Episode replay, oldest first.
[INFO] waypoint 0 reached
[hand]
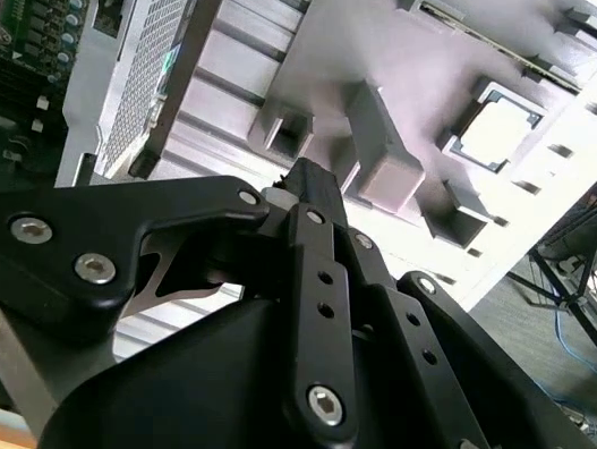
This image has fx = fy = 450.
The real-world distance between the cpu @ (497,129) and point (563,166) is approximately 8.8 cm.
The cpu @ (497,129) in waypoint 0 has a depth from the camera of 35.1 cm.
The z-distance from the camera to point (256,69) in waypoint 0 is 34.5 cm.
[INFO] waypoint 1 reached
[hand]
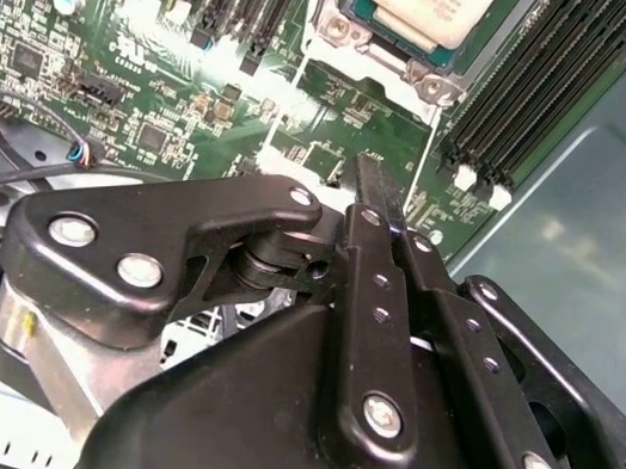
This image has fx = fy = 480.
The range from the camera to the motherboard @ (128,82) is 20.5 cm.
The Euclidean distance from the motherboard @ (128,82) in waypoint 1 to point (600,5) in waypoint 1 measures 19.4 cm.
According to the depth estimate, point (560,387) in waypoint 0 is 178.4 cm from the camera.
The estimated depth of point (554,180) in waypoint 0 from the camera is 40.1 cm.
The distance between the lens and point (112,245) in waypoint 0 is 7.7 cm.
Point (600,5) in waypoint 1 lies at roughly 17.6 cm from the camera.
